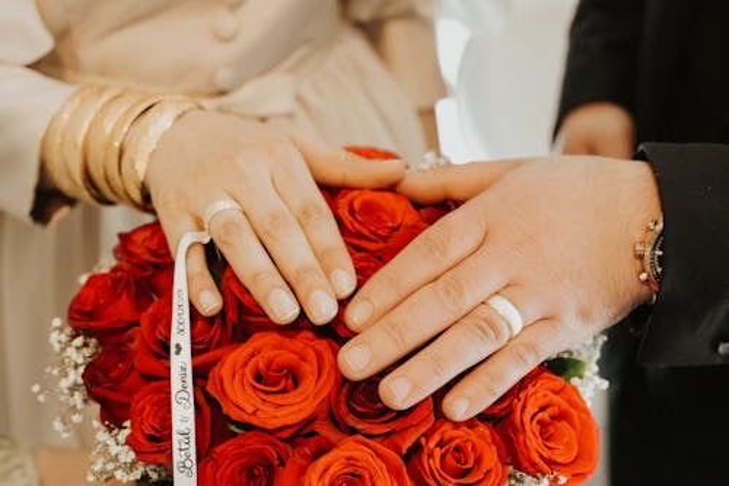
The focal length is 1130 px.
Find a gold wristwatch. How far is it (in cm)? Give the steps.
Location: (652, 257)
Endpoints: (650, 301), (655, 219)
Size in pixels = sqrt((655 - 650)^2 + (301 - 219)^2) = 82 px
Physical size ≈ 4.1 cm
Distance from the camera = focal length * physical size / size in pixels = 1130 * 4.1 / 82 = 56.5 cm
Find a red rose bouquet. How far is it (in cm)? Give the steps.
Location: (296, 381)
Endpoints: (56, 342), (594, 434)
Size in pixels = sqrt((594 - 56)^2 + (434 - 342)^2) = 546 px
Physical size ≈ 25.1 cm
Distance from the camera = focal length * physical size / size in pixels = 1130 * 25.1 / 546 = 51.9 cm
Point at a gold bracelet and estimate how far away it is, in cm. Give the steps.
Location: (79, 139)
Endpoints: (73, 194), (92, 86)
Size in pixels = sqrt((92 - 73)^2 + (194 - 86)^2) = 110 px
Physical size ≈ 5.9 cm
Distance from the camera = focal length * physical size / size in pixels = 1130 * 5.9 / 110 = 60.6 cm
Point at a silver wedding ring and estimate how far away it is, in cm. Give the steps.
Location: (506, 313)
Endpoints: (492, 295), (521, 330)
Size in pixels = sqrt((521 - 492)^2 + (330 - 295)^2) = 45 px
Physical size ≈ 2.2 cm
Distance from the camera = focal length * physical size / size in pixels = 1130 * 2.2 / 45 = 55.2 cm
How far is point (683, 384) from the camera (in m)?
0.75
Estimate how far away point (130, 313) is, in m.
0.56
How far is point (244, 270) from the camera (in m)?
0.55
